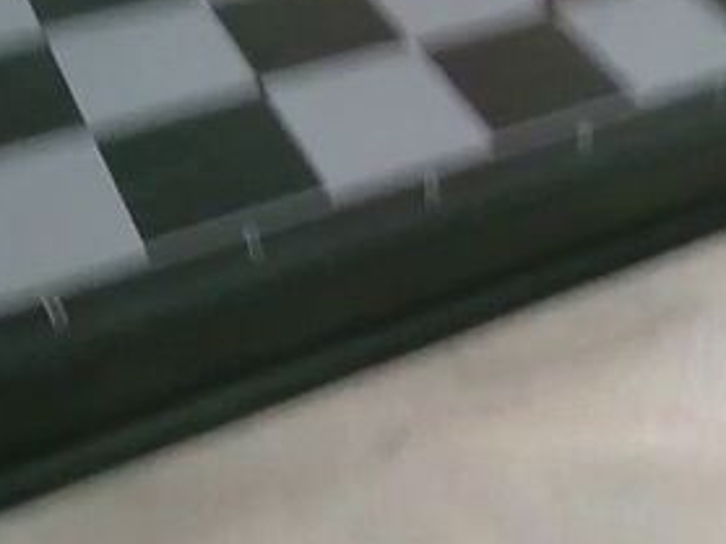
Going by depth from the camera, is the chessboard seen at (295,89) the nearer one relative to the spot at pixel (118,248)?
No.

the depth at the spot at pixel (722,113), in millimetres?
237 mm.

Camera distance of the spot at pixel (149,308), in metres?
0.196 m.

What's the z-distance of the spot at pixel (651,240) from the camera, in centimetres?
25.4 cm.

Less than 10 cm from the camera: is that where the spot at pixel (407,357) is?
No.

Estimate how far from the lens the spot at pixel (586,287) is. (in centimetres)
25.3 cm.

